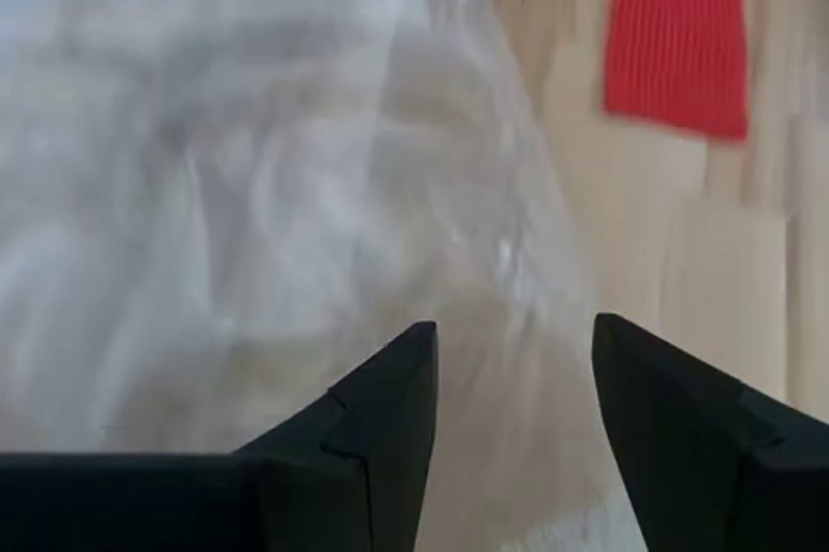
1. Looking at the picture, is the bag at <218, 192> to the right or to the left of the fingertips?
left
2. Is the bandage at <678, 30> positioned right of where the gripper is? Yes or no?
yes
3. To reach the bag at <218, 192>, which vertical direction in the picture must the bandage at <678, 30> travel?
down
